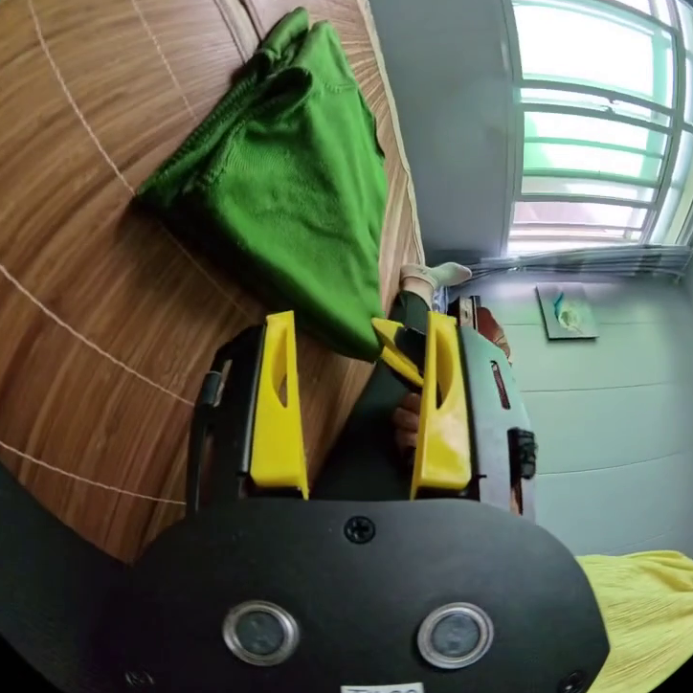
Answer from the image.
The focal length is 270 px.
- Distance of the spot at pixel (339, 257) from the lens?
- Maybe 24.6 centimeters.
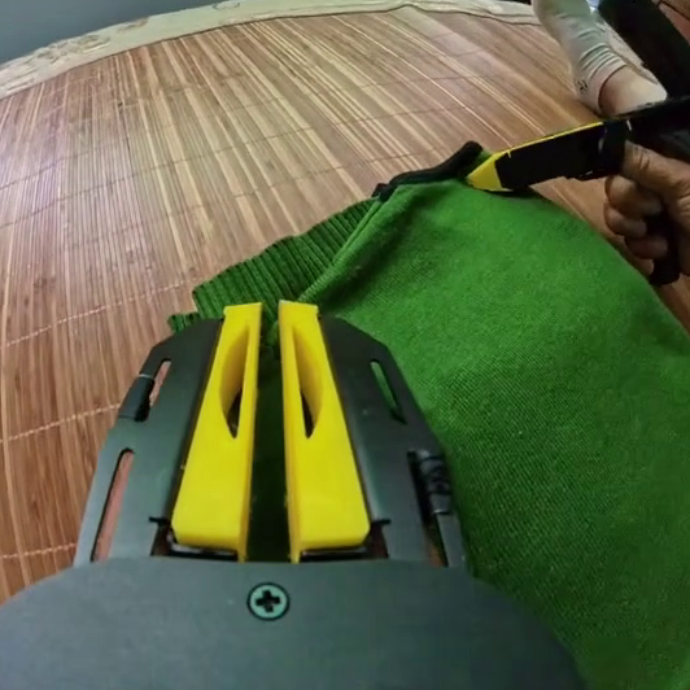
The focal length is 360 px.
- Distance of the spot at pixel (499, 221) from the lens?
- Maybe 21.9 centimeters.
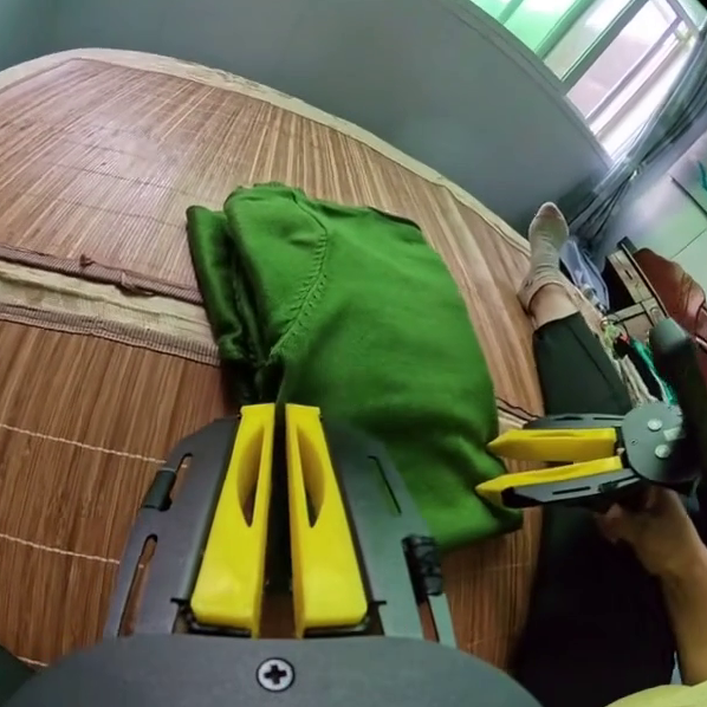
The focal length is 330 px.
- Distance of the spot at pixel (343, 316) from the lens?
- Maybe 26.2 centimeters.
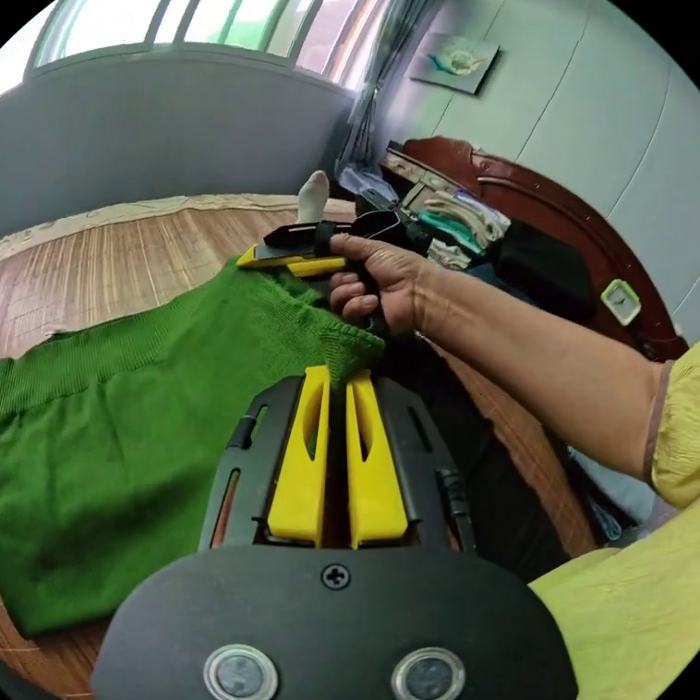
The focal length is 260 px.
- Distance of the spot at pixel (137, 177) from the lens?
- Maybe 91.8 centimeters.
